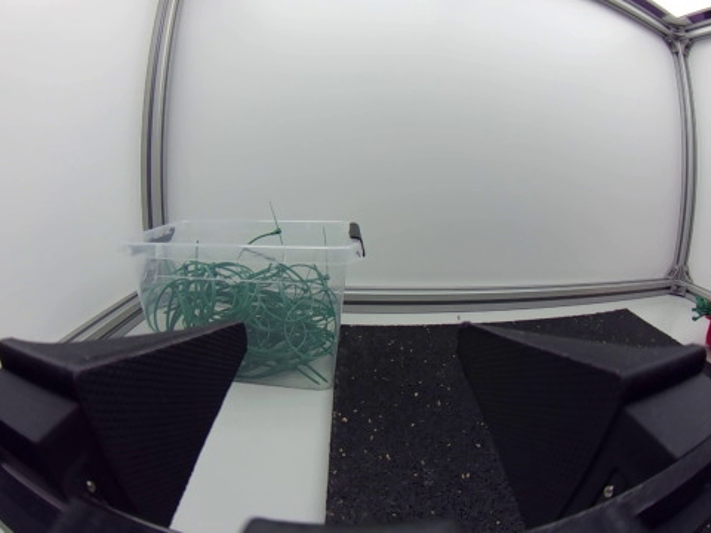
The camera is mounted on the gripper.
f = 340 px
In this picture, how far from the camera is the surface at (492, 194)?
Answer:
609 mm
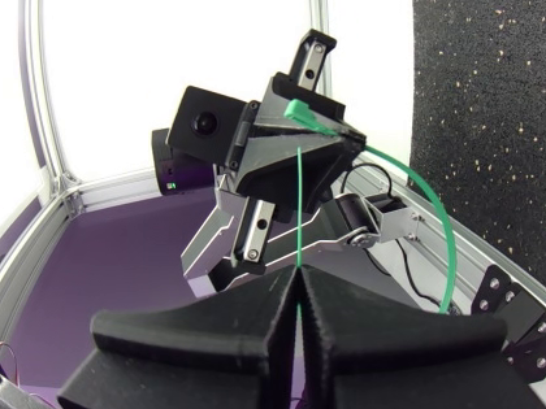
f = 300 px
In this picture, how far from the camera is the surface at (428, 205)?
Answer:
421 mm
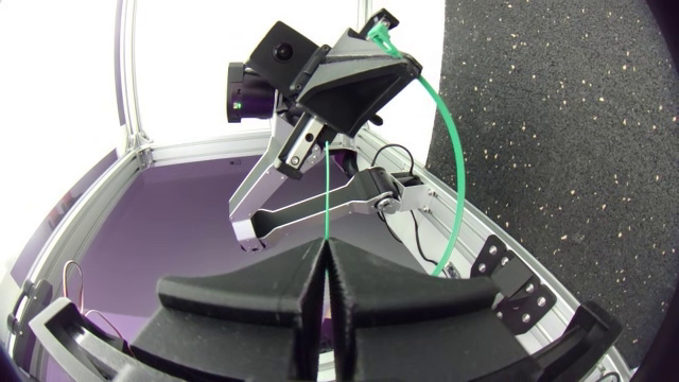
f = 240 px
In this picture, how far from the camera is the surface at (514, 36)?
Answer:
225 mm
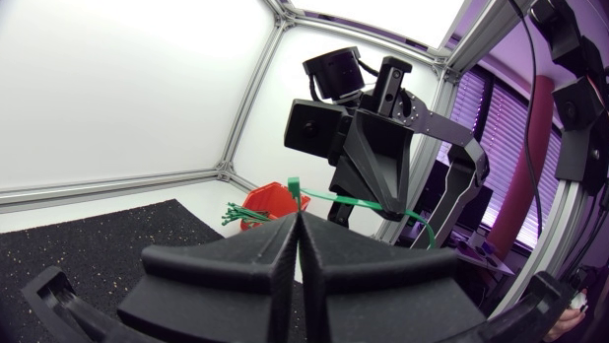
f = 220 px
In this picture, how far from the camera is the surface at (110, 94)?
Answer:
363 mm
